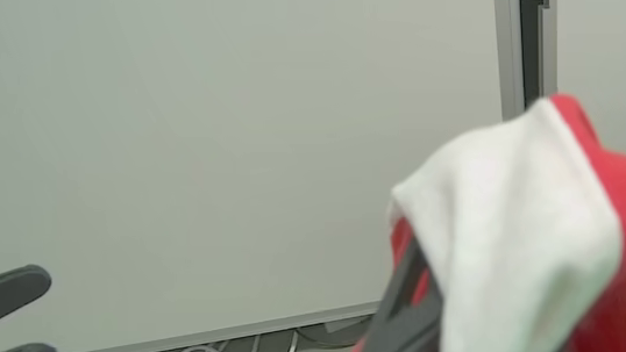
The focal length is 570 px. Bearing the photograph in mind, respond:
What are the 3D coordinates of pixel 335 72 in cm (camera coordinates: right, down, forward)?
(2.8, -12.4, 71.1)

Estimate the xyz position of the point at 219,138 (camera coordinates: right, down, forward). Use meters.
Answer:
(-0.110, -0.045, 0.756)

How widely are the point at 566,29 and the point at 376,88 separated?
247 mm

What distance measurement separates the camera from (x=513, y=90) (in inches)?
27.56

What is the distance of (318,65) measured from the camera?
70.9cm

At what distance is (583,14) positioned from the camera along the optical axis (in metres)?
0.651

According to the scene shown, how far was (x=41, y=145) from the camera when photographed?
0.778 meters

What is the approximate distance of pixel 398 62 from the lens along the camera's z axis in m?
0.698

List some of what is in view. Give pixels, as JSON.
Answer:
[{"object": "shorts", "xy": [532, 278]}]

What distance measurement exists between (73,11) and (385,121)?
360 mm

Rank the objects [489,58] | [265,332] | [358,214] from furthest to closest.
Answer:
[265,332]
[358,214]
[489,58]

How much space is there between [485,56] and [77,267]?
600mm

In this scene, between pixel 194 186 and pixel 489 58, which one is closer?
pixel 489 58

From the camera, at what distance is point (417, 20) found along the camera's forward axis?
67.7 cm

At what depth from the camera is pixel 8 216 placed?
81.9 centimetres

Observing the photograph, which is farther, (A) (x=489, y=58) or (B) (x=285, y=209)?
(B) (x=285, y=209)

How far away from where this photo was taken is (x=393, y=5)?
673mm

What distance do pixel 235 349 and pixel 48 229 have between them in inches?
12.39
